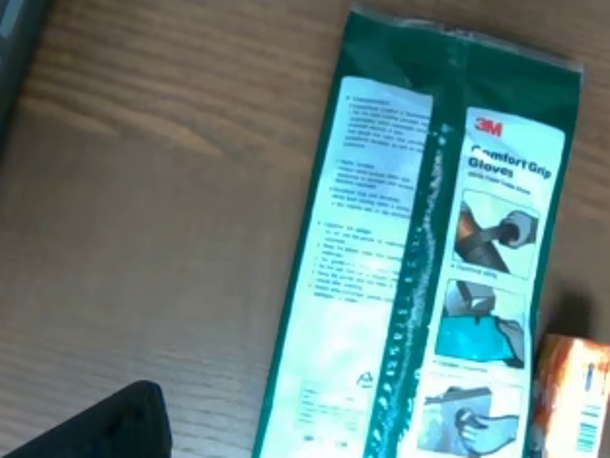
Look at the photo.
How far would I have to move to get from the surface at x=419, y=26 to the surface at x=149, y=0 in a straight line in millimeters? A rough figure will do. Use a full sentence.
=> The distance separating the surface at x=419, y=26 and the surface at x=149, y=0 is roughly 164 mm.
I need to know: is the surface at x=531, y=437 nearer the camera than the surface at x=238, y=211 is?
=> Yes
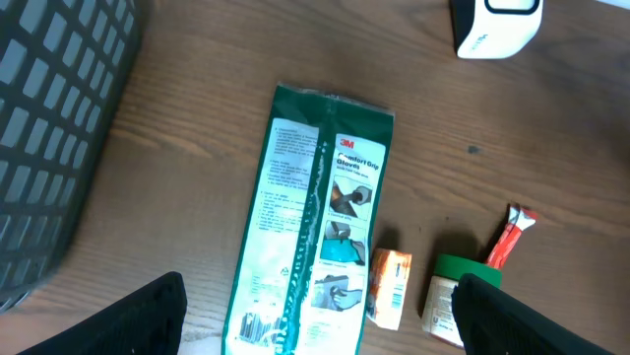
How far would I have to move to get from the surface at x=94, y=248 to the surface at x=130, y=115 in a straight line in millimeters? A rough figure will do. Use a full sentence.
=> The distance separating the surface at x=94, y=248 and the surface at x=130, y=115 is roughly 149 mm.
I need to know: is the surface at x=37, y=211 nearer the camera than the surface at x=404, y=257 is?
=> Yes
